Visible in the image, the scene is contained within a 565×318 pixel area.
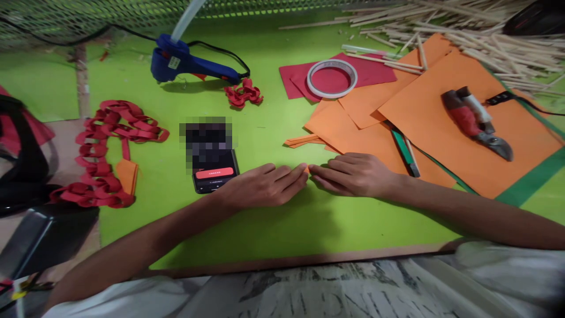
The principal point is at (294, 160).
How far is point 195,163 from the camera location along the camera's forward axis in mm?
248

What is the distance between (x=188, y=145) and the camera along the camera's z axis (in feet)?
0.815

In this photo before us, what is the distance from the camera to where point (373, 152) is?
0.257 meters

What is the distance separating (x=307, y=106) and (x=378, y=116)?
0.436 ft

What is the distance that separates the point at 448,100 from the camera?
25.2 centimetres

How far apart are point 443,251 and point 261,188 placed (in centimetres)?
36.5

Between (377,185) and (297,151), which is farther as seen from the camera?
(297,151)

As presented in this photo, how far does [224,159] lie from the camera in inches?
9.66

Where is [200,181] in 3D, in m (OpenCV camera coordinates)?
(-0.167, 0.049, 0.247)

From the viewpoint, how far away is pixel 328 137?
253 millimetres

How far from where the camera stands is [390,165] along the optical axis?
0.854 feet

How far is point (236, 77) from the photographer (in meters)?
0.249

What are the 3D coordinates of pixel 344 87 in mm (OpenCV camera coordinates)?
(94, -182, 263)

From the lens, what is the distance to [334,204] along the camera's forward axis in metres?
0.251

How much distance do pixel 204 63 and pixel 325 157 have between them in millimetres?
276

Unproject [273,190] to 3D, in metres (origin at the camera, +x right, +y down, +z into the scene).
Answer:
(-0.027, 0.051, 0.179)

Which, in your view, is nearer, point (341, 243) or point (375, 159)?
point (375, 159)

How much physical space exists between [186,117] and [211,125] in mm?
50

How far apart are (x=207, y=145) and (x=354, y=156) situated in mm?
253

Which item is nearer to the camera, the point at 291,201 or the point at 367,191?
the point at 367,191

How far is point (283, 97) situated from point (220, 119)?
0.421ft
